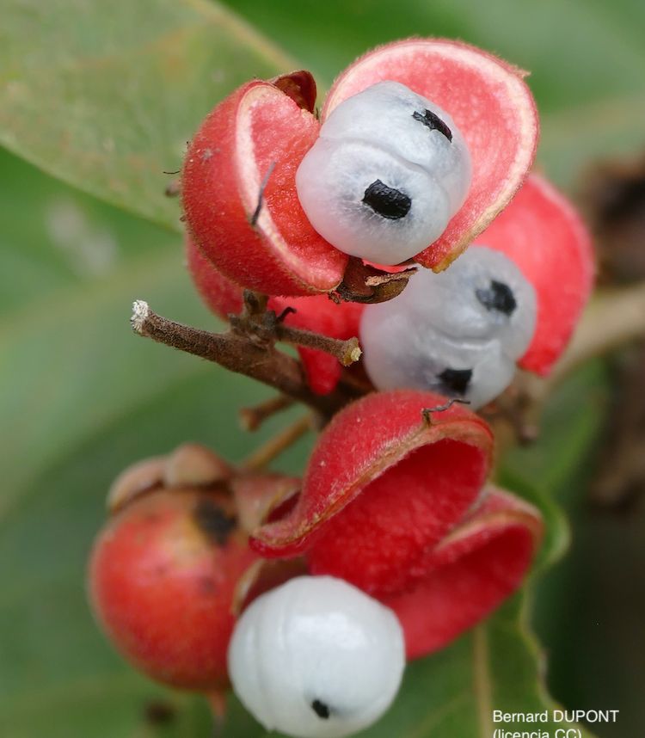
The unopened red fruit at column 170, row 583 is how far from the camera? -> 10.3 cm.
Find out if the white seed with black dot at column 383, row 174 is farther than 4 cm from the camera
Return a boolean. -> True
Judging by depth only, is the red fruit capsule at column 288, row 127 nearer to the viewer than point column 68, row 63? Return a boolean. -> True
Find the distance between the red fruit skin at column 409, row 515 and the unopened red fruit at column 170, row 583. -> 1.7 cm.
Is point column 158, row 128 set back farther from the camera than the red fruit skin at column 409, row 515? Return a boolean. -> True
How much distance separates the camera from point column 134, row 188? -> 11.7 cm.
